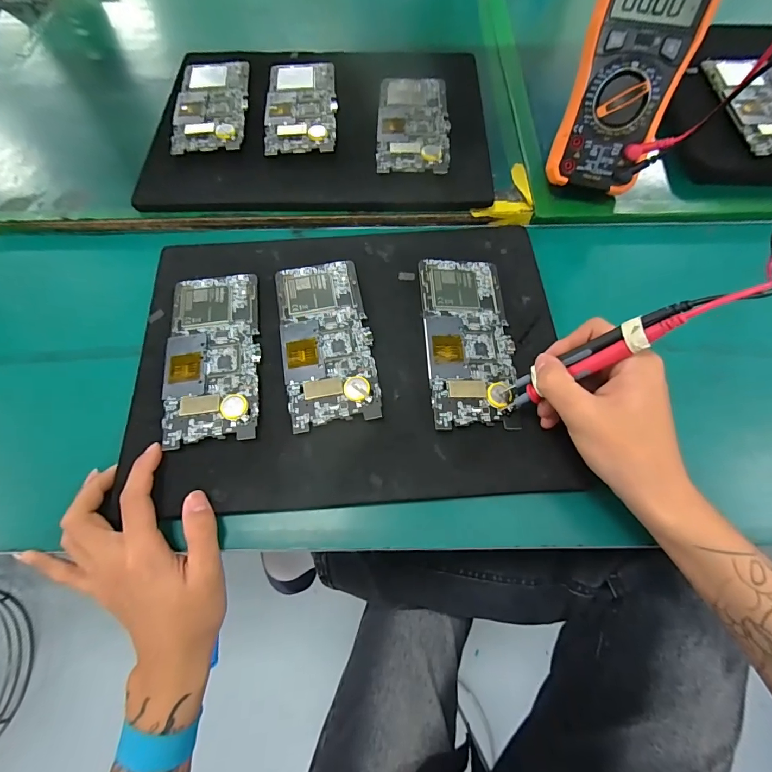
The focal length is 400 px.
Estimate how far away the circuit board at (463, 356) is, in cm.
32.9
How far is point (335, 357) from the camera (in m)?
0.33
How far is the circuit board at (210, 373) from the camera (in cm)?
33.0
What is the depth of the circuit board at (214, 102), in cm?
43.3
